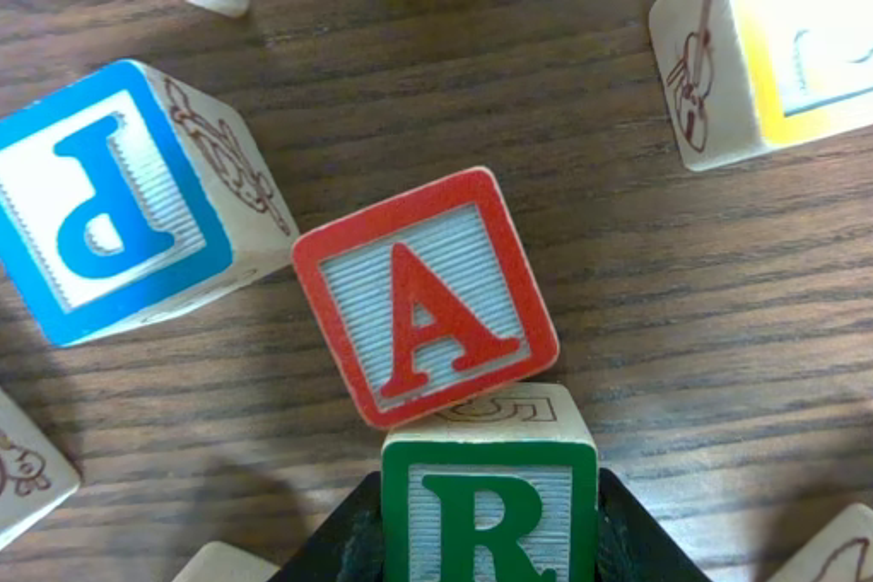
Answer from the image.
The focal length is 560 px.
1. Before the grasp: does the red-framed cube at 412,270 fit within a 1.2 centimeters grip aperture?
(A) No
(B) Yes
A
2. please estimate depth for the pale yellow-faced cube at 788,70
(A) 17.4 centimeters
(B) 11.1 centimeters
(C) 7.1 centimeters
C
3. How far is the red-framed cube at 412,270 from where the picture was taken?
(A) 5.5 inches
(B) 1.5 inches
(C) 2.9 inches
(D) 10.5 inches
C
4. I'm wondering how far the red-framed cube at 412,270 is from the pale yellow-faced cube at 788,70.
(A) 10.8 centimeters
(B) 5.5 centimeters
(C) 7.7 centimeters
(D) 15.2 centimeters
B
